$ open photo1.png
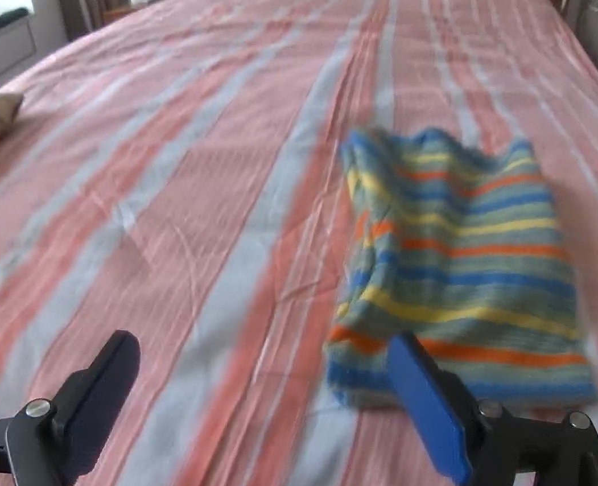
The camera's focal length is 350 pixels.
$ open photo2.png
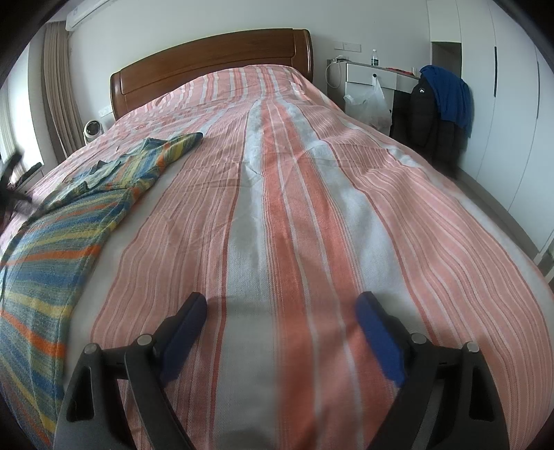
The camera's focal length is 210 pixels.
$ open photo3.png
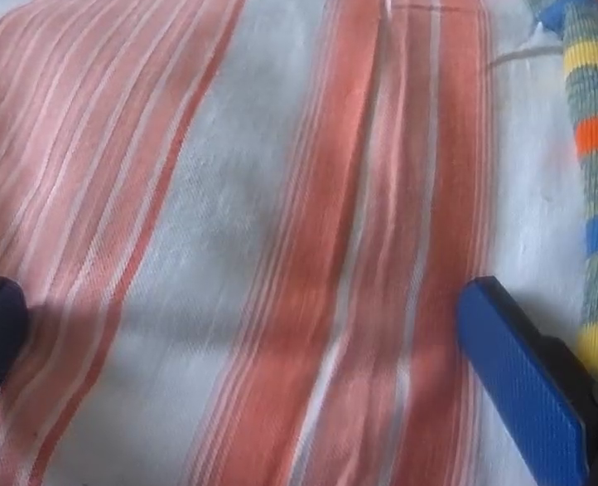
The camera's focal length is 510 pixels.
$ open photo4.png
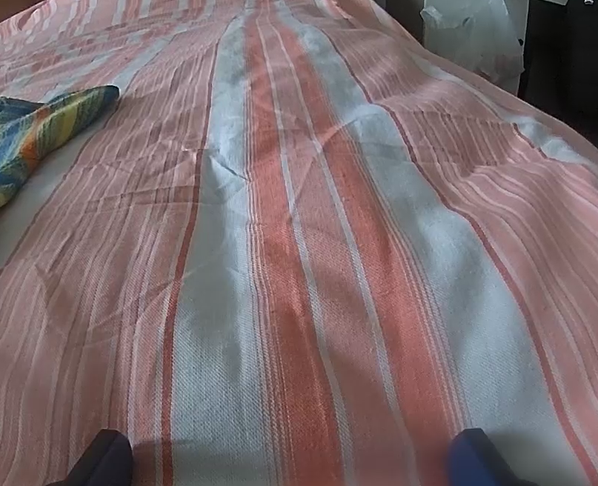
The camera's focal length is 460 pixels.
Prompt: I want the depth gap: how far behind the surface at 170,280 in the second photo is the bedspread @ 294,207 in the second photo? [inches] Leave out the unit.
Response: 1.6

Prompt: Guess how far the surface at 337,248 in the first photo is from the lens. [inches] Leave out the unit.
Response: 9.9

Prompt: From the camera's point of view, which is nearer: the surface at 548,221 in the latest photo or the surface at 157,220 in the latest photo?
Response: surface at 548,221 in the latest photo

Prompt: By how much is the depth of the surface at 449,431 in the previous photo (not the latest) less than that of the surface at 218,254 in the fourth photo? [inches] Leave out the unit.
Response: 2.6

